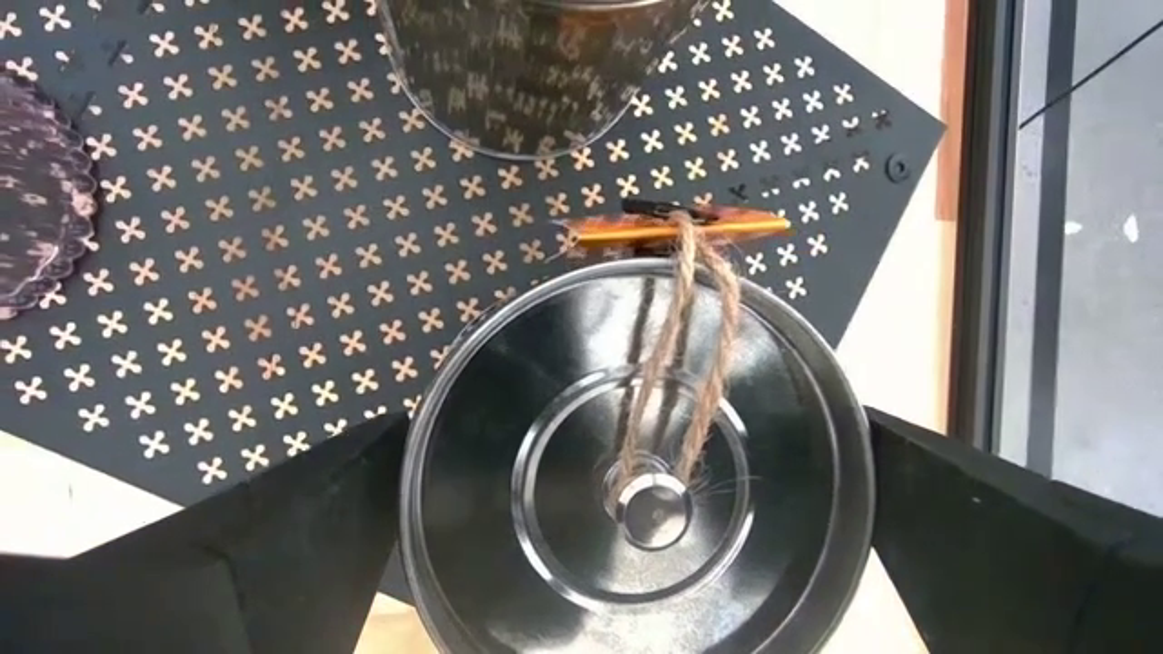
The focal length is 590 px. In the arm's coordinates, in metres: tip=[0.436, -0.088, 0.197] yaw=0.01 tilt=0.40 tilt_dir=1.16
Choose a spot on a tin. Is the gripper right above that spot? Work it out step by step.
Tin: at (709, 564)
Spot straight below the gripper: (633, 431)
Error right in the image ≈ 0.011 m
Error up in the image ≈ -0.021 m
Image right, in the arm's axes = (cos(yaw), sin(yaw)) = (cos(0.01), sin(0.01)) = (1.000, 0.010)
Image up, in the arm's axes = (-sin(yaw), cos(yaw)) = (-0.010, 1.000)
Move = error right × image right + error up × image up = 0.011 × (1.000, 0.010) + (-0.021) × (-0.010, 1.000) = (0.011, -0.021) m
Target = tip + move = (0.436, -0.088) + (0.011, -0.021) = (0.447, -0.109) m
Length of the move = √(0.011² + (-0.021)²) = 0.024 m
Lined up (within 0.02 m)? 0.024 ≥ 0.02, so no
